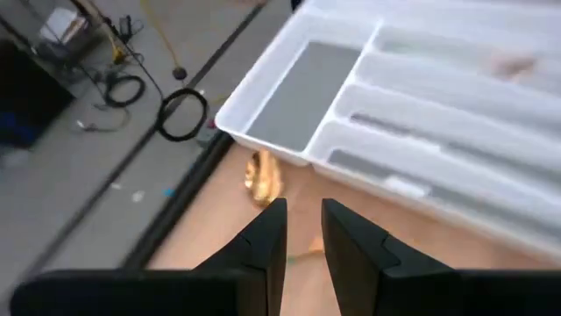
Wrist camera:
In the tool frame, the up-or-down offset from the tool line to the white plastic compartmented tray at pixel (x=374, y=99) is 1.1 centimetres up.
The approach-axis offset between the TCP and the white plastic compartmented tray is 22.7 centimetres.
The white plastic compartmented tray is positioned to the gripper's right.
